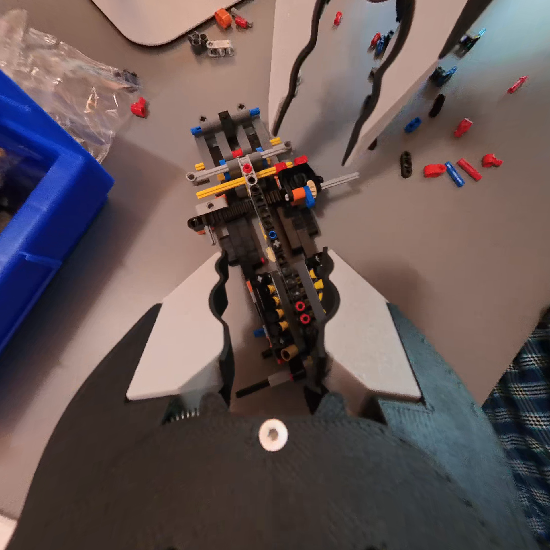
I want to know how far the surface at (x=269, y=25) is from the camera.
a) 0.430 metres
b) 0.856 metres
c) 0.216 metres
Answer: c
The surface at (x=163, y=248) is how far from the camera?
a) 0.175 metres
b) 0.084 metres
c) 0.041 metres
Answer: a
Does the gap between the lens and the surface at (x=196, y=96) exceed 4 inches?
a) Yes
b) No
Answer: a
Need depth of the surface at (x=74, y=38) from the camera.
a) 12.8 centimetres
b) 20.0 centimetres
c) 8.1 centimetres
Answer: b
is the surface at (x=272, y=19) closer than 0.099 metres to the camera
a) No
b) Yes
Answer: a
